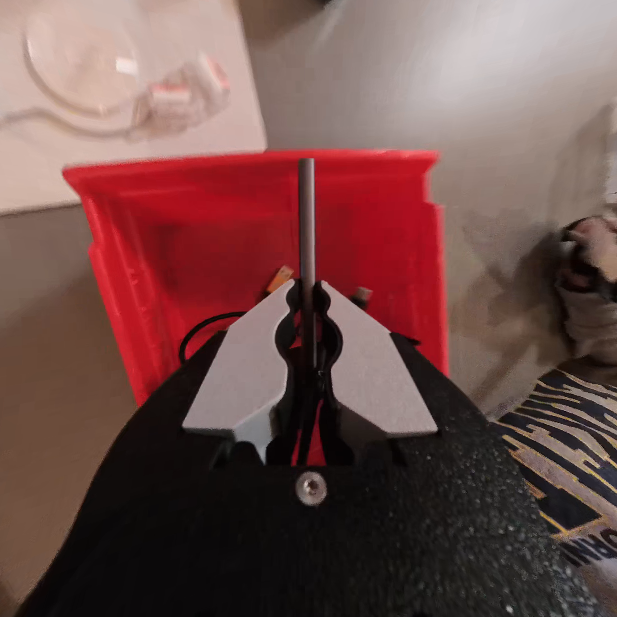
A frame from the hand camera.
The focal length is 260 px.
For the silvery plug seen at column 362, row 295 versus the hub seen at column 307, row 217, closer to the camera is the hub.
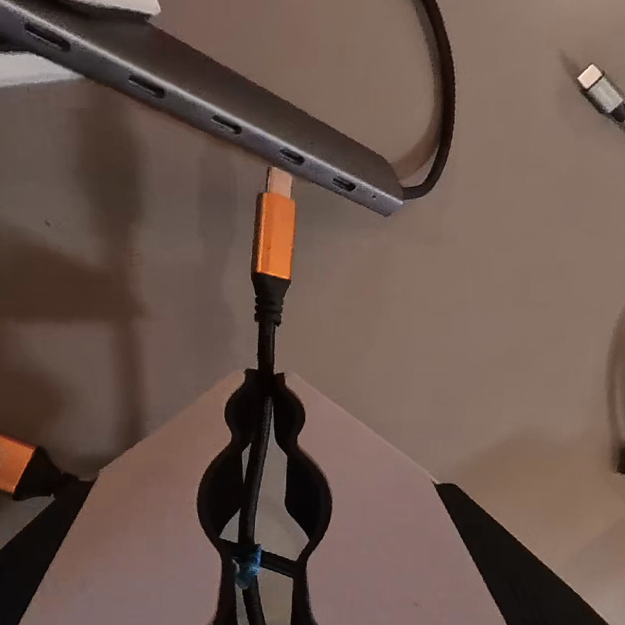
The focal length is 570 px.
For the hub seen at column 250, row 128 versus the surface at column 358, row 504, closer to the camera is the surface at column 358, row 504.
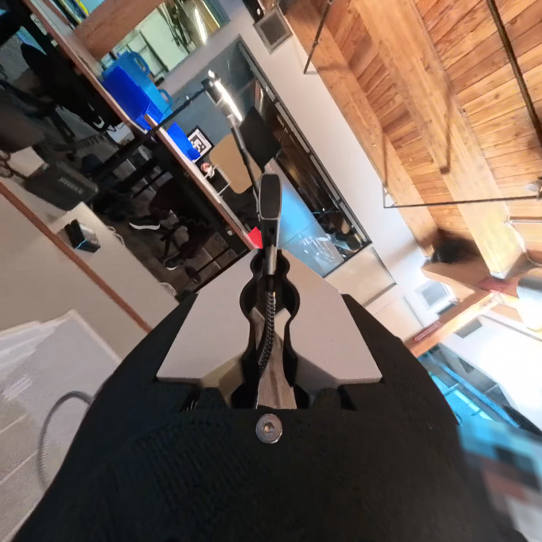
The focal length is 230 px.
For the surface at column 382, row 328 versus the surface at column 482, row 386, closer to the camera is the surface at column 382, row 328.
